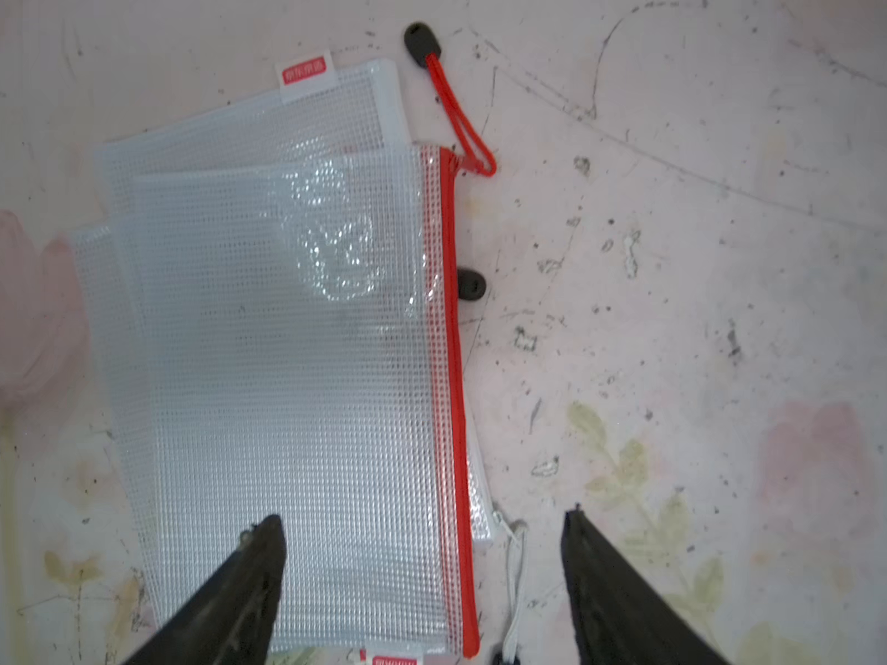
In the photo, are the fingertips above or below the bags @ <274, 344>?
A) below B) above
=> A)
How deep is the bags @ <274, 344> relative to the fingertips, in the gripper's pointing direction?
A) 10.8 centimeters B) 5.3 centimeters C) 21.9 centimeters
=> A)
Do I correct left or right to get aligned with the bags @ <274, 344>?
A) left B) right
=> A)
